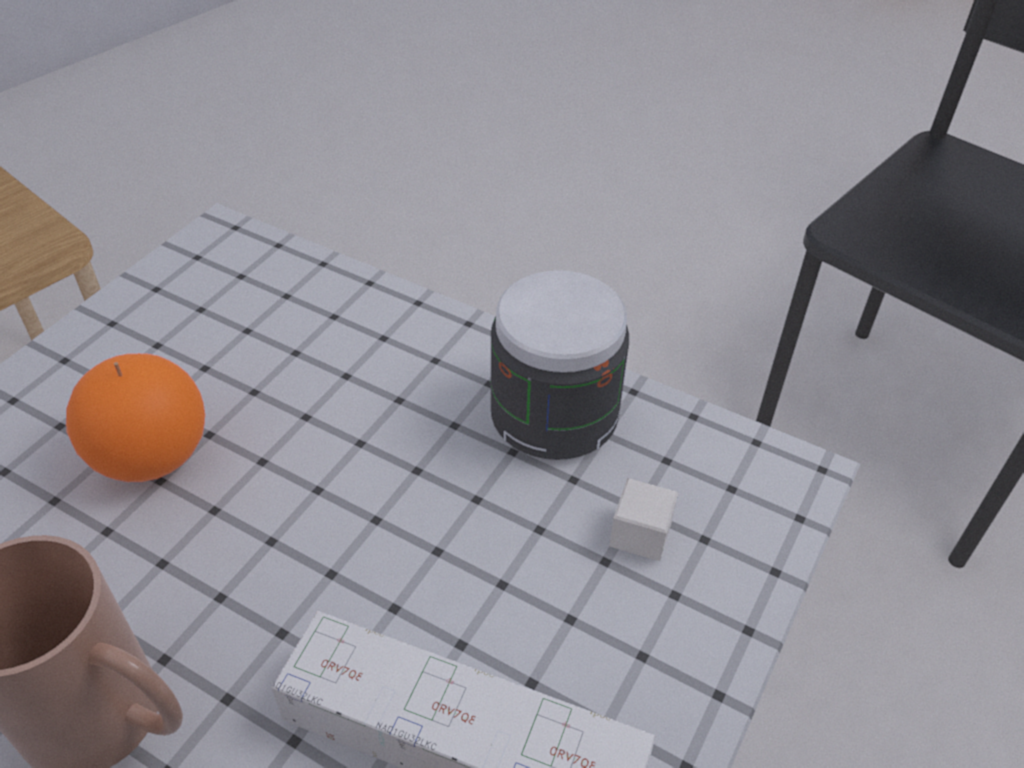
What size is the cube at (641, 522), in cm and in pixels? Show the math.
True size ≈ 4.4 cm
Opposite edges: (633, 553), (652, 485)
Size in the image = √((652 - 633)² + (553 - 485)²) = 71 px
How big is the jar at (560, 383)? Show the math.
True size ≈ 12.3 cm
Opposite edges: (560, 271), (560, 459)
Size in the image = 459 - 271 = 188 px
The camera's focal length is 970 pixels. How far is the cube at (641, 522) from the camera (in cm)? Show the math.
Distance from the camera = focal length · true size / size in the image = 970 · 4.4 / 71 = 60.1 cm
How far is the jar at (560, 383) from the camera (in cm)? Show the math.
Distance from the camera = focal length · true size / size in the image = 970 · 12.3 / 188 = 63.5 cm
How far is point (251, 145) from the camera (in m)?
2.396
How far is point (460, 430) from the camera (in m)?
0.670
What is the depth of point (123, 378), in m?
0.593
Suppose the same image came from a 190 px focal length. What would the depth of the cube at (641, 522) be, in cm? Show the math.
Distance from the camera = focal length · true size / size in the image = 190 · 4.4 / 71 = 11.8 cm
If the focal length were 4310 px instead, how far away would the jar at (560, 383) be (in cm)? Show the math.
Distance from the camera = focal length · true size / size in the image = 4310 · 12.3 / 188 = 282.0 cm
